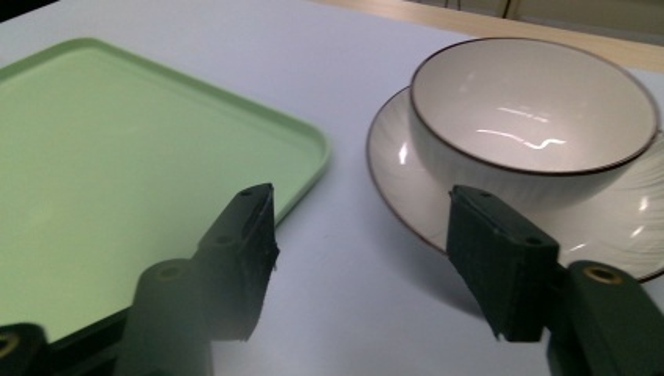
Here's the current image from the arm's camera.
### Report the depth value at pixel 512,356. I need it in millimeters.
158

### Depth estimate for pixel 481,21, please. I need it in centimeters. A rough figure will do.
43

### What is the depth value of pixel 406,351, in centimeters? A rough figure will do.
16

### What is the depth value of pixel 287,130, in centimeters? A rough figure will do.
27

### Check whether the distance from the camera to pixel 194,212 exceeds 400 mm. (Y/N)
N

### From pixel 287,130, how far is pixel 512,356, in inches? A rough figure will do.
8

